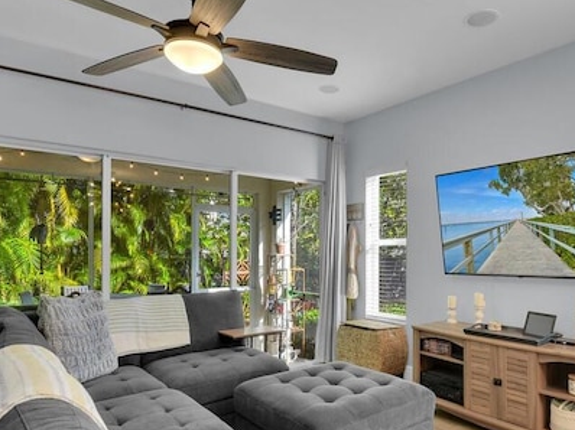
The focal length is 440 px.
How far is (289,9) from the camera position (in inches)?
109

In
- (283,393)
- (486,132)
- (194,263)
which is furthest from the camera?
(194,263)

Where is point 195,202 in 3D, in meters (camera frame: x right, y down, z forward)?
(-0.81, -0.10, 4.18)

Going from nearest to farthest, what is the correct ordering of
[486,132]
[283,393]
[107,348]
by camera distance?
1. [283,393]
2. [107,348]
3. [486,132]

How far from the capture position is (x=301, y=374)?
2484 mm

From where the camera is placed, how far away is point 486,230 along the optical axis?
3.30 metres

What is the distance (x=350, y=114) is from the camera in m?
4.74

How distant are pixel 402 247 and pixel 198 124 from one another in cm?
220

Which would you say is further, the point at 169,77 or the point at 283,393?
the point at 169,77

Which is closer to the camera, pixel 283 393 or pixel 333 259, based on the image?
pixel 283 393

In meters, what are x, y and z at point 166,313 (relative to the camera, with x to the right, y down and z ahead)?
(-0.87, 0.74, 3.35)

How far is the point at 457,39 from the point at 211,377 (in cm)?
274

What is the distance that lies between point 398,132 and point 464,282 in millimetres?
1640

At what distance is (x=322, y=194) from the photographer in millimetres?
4875

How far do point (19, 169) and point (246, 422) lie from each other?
8.18 ft

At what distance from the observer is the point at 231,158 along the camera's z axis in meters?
4.31

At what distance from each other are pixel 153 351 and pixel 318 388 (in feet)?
4.82

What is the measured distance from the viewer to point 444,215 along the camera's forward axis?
3.64 m

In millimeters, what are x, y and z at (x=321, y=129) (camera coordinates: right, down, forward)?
(396, -930, 4914)

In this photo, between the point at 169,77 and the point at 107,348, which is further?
the point at 169,77

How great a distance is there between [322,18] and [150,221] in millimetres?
2170

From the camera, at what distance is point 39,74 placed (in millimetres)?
3444

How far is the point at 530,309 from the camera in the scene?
300 cm
